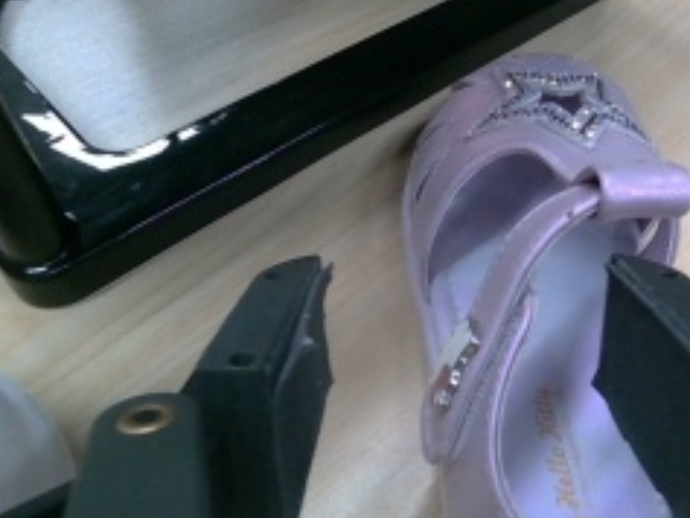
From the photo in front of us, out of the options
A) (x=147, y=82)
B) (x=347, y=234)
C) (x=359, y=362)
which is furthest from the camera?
(x=147, y=82)

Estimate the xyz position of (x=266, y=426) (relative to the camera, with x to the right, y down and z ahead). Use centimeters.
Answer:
(-0.9, 1.9, 7.3)

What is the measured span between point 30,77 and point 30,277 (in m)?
0.102

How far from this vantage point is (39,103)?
20.3 centimetres

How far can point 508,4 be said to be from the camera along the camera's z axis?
0.246 meters

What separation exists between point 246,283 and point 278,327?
100 millimetres

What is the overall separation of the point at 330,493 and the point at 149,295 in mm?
74

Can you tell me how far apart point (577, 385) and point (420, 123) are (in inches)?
4.52

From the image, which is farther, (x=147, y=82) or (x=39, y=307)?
(x=147, y=82)

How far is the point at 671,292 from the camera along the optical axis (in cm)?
8.4

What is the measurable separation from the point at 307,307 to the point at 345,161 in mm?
125

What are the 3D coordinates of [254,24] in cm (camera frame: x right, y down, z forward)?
(-3.5, -9.3, 25.6)

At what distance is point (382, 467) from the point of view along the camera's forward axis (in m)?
0.149

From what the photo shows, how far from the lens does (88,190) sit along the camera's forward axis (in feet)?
0.592

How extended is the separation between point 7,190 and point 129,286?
41 mm

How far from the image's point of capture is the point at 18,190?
0.152m

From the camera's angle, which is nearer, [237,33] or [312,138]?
[312,138]

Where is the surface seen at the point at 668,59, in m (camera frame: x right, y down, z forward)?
(0.132, -0.082, 0.247)

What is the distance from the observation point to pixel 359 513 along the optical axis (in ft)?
0.468

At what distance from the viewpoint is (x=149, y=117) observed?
22.3 cm

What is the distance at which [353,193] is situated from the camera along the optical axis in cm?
20.1

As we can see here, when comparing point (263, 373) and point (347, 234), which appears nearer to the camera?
point (263, 373)

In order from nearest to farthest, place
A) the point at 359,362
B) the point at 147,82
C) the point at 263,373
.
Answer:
the point at 263,373
the point at 359,362
the point at 147,82
